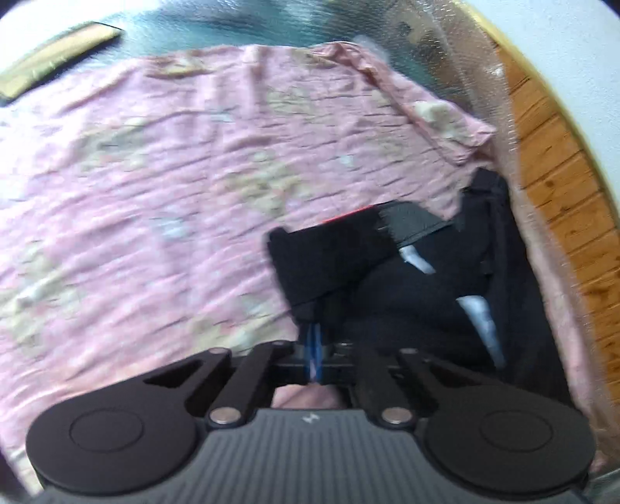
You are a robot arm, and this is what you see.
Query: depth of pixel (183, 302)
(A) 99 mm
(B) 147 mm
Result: B
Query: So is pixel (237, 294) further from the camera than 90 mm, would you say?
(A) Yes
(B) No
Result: A
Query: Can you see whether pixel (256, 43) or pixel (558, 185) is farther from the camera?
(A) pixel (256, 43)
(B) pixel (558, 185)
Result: B
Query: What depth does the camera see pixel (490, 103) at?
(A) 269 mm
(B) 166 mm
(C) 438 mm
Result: C
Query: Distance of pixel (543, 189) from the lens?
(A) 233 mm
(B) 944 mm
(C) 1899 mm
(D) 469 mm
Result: D
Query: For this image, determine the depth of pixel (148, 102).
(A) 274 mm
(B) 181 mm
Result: B
